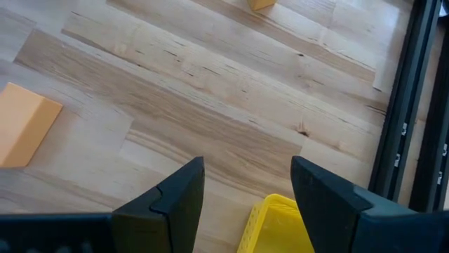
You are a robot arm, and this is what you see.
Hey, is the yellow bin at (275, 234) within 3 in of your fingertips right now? no
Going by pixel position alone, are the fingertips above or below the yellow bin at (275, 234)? The fingertips appear above the yellow bin at (275, 234) in the image.
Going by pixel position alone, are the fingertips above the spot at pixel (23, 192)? Yes.
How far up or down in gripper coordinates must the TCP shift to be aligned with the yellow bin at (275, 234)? It's 123 mm down in the gripper's frame.
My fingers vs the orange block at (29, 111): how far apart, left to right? Probably 169 mm to the left.
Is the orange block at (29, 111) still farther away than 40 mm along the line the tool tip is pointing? yes
